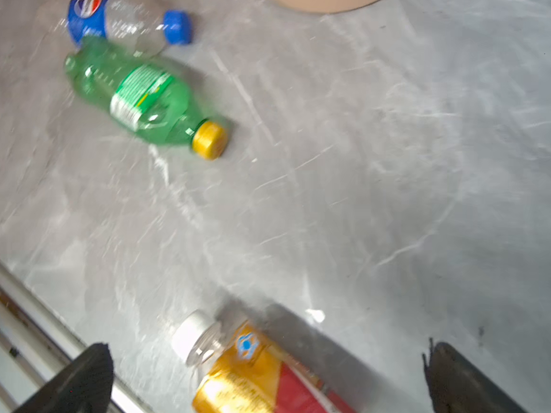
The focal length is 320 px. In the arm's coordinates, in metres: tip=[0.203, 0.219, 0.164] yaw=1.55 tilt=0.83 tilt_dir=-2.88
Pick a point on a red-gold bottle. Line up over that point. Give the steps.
Red-gold bottle: at (268, 398)
Where the gripper would land: (326, 317)
Error right in the image ≈ -0.027 m
Error up in the image ≈ -0.036 m
Image right, in the arm's axes = (cos(yaw), sin(yaw)) = (cos(1.55), sin(1.55)) = (0.021, 1.000)
Image up, in the arm's axes = (-sin(yaw), cos(yaw)) = (-1.000, 0.021)
Move = error right * image right + error up * image up = -0.027 * (0.021, 1.000) + (-0.036) * (-1.000, 0.021) = (0.035, -0.028) m
New position = tip + move = (0.203, 0.219) + (0.035, -0.028) = (0.238, 0.191) m
Length of the move = sqrt(0.035^2 + (-0.028)^2) = 0.045 m
Already lined up (within 0.02 m)? 0.045 >= 0.02, so no
